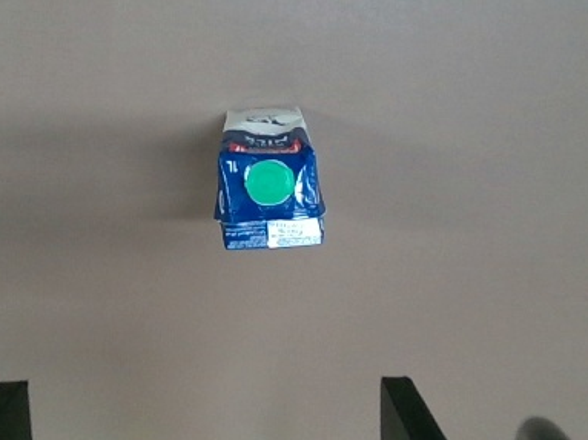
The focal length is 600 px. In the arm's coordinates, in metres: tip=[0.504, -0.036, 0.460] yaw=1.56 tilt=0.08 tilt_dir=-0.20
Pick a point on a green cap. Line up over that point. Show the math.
Green cap: at (269, 181)
Spot straight below the gripper: (231, 182)
Gap right in the image: about 0.027 m
Gap up in the image: about 0.002 m
Image right, in the arm's axes = (cos(yaw), sin(yaw)) = (cos(1.56), sin(1.56)) = (0.011, 1.000)
Image up, in the arm's axes = (-sin(yaw), cos(yaw)) = (-1.000, 0.011)
Move = gap right * image right + gap up * image up = 0.027 * (0.011, 1.000) + 0.002 * (-1.000, 0.011) = (-0.002, 0.027) m
Goal = tip + move = (0.504, -0.036) + (-0.002, 0.027) = (0.502, -0.009) m
Distance to move = sqrt((-0.002)^2 + 0.027^2) = 0.027 m
Lined up to begin with (within 0.02 m)? 0.027 >= 0.02, so no
